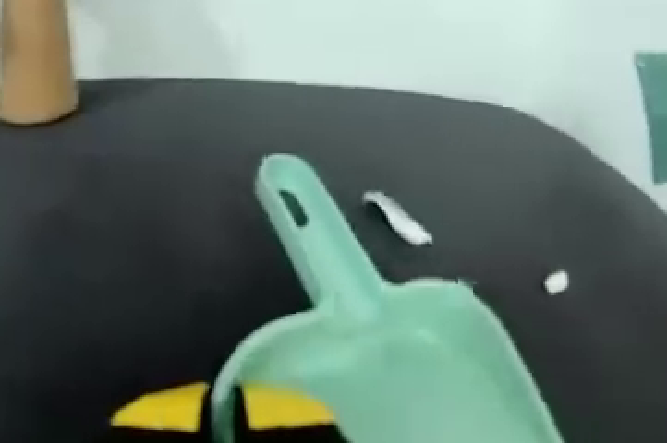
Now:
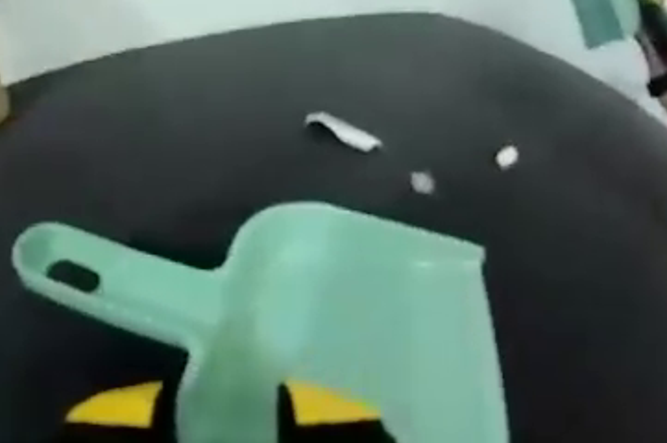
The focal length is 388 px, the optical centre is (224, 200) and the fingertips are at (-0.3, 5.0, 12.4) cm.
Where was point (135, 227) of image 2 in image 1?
[175, 256]
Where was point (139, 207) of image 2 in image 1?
[181, 239]
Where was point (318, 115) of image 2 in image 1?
[376, 195]
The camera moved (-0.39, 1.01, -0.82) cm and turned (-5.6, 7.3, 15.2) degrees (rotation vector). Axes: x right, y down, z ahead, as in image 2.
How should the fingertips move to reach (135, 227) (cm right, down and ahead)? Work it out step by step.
Same point in image 1: (175, 256)
Lens distortion: small
Without the rotation = (175, 256) rotated by (5.6, -7.3, -15.2) degrees = (137, 236)
Disparity in y = 236 - 227 = 9 px, too small to triangulate
Estimated depth ~ 20.2 cm
Right of the camera = (x - centre x) * depth / focal length = (135 - 224) * 20.2 / 388 = -4.6 cm
Down from the camera = (y - centre y) * depth / focal length = (227 - 200) * 20.2 / 388 = 1.4 cm
From the fingertips = (right, down, depth) - fingertips = (-4.6, 1.4, 20.2) - (-0.3, 5.0, 12.4) = (-4.3, -3.6, 7.8) cm
Between the fingers? no
